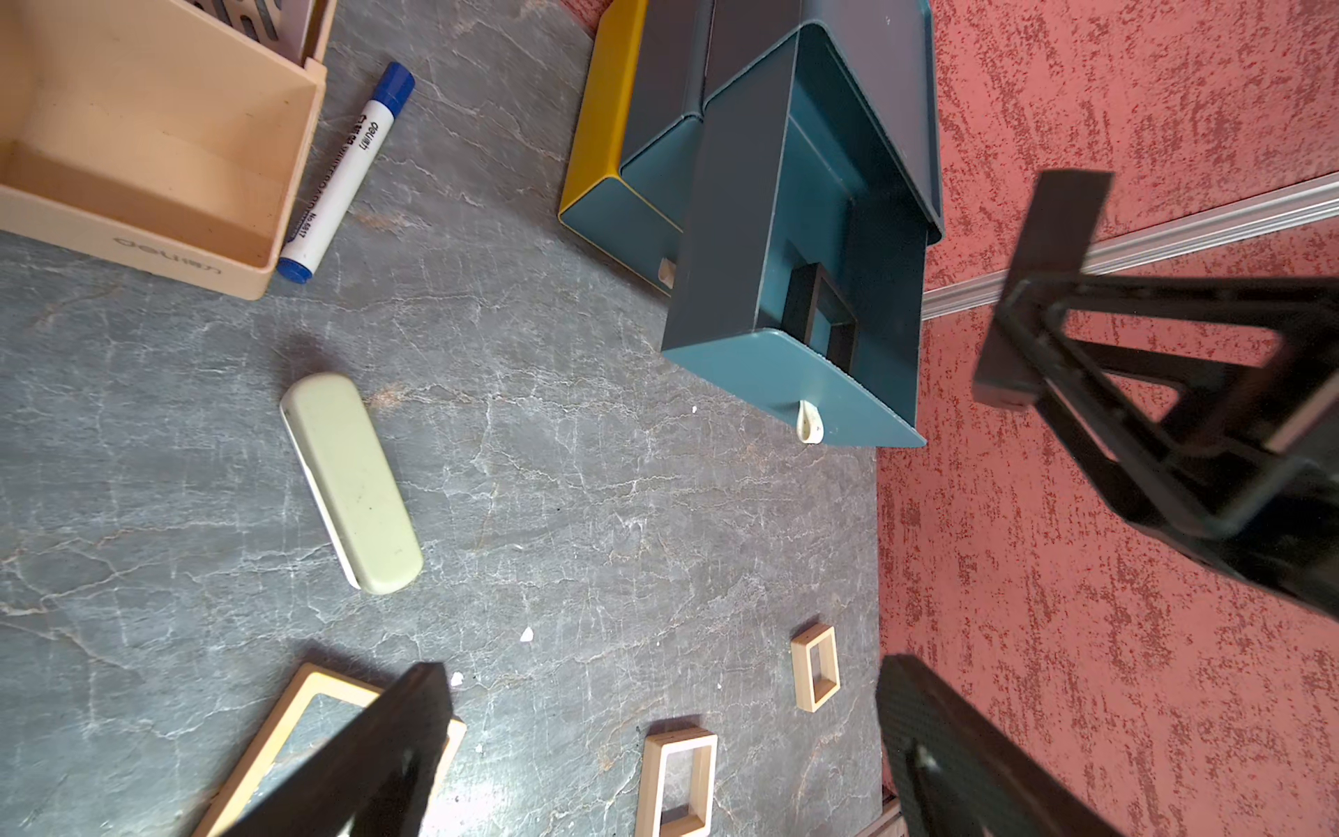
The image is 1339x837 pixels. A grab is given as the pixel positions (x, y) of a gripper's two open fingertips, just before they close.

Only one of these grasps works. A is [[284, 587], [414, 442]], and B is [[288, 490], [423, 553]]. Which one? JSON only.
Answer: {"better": "A", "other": "slips"}

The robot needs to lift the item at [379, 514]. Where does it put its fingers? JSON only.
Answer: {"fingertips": [[286, 508], [396, 465]]}

